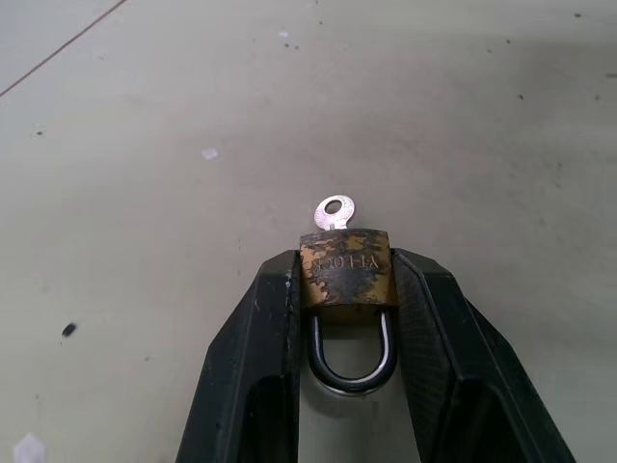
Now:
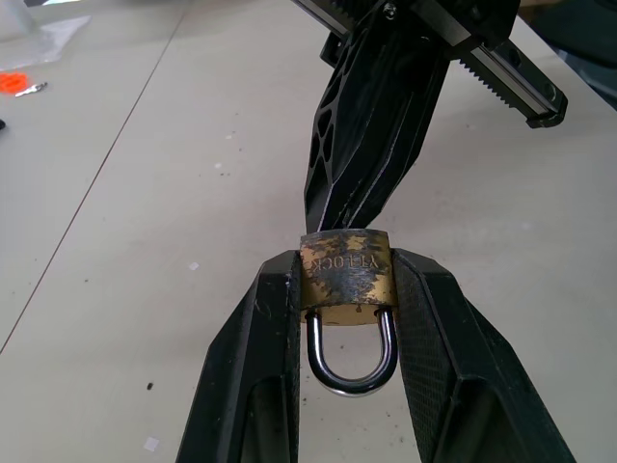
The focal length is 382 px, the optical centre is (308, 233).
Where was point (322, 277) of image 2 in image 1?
moved
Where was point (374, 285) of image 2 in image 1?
moved
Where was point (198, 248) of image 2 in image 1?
[213, 133]
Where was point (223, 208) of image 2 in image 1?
[271, 88]
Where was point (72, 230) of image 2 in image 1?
[36, 64]
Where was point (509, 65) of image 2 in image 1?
moved
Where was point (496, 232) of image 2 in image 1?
out of view
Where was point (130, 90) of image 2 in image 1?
out of view
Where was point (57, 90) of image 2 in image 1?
out of view
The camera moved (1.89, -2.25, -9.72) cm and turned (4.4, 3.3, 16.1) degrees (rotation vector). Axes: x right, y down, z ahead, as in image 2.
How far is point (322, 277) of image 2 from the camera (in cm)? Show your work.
In image 1: it moved, so can't triangulate
Depth by eye ≈ 9.1 cm
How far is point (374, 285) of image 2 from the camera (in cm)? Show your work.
In image 1: it moved, so can't triangulate
Depth by eye ≈ 8.9 cm
